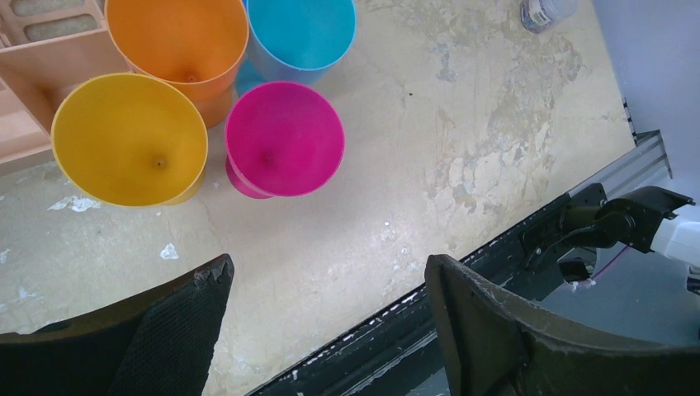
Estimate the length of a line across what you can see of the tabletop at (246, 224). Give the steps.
Physical size ≈ 89.0 cm
Edge pixels: (30, 331), (604, 47)
Size in pixels = √((604 - 30)² + (331 - 47)²) = 640 px
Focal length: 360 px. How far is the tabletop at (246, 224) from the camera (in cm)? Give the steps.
Depth = focal length × physical size / size in pixels = 360 × 89.0 / 640 = 50.1 cm
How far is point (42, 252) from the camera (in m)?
0.328
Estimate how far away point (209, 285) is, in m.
0.122
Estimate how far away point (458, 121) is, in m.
0.505
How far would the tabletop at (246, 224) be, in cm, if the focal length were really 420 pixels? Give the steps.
Depth = focal length × physical size / size in pixels = 420 × 89.0 / 640 = 58.4 cm
